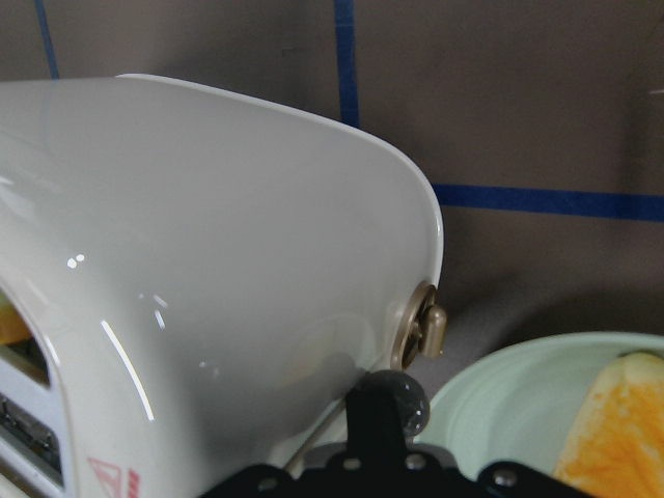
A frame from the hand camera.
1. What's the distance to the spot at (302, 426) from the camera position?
It's 13.8 centimeters away.
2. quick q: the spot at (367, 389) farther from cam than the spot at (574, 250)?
nope
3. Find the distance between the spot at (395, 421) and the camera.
About 13.7 centimeters from the camera.
